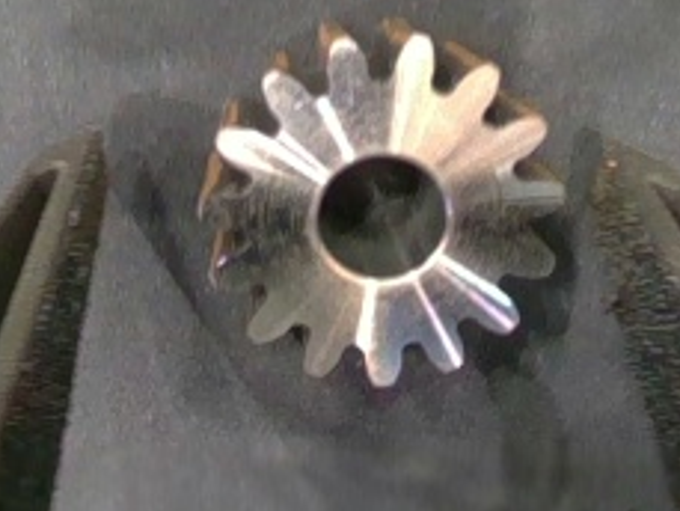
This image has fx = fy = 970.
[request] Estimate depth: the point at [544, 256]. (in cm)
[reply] Estimated at 12.8 centimetres.
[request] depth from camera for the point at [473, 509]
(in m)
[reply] It's 0.155 metres away.
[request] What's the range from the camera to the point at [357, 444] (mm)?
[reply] The camera is 149 millimetres from the point at [357, 444].
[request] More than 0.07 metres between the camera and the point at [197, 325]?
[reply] Yes
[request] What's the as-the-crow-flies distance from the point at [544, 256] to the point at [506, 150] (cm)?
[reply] It's about 1.5 centimetres.
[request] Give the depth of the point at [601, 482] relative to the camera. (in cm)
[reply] Roughly 15.5 centimetres.
